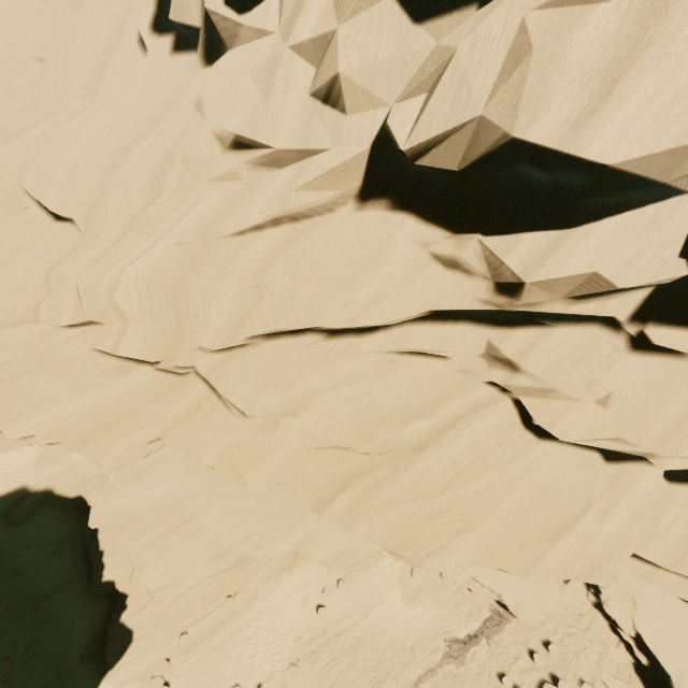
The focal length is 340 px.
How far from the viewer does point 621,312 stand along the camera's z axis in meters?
5.66

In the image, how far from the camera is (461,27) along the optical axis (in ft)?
12.6

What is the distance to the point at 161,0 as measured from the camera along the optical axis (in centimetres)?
606

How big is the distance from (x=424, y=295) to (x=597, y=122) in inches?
116

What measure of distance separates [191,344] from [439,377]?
507cm

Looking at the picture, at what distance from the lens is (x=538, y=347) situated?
6555mm

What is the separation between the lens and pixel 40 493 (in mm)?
21016

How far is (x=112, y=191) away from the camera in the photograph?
6266mm

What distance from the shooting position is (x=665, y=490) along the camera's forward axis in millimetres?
8156

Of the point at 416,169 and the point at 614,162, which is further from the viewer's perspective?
the point at 416,169

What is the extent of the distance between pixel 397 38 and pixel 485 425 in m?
6.64

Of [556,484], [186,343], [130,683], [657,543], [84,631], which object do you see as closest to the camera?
[186,343]

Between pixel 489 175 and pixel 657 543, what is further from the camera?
pixel 657 543

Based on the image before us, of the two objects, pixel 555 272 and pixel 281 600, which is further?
pixel 281 600

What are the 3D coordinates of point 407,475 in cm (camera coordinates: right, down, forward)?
(129, 265, 692)

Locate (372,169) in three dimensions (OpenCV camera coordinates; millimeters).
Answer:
(426, -2612, 5145)

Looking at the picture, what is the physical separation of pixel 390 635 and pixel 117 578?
568 inches

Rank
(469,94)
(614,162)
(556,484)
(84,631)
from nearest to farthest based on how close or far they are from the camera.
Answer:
1. (614,162)
2. (469,94)
3. (556,484)
4. (84,631)

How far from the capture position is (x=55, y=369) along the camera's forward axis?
6.78 m

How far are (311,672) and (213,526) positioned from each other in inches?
325

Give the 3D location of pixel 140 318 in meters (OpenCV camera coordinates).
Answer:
(-3.73, -0.46, 6.30)

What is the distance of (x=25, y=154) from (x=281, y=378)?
718 centimetres

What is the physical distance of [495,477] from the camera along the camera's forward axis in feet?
23.1
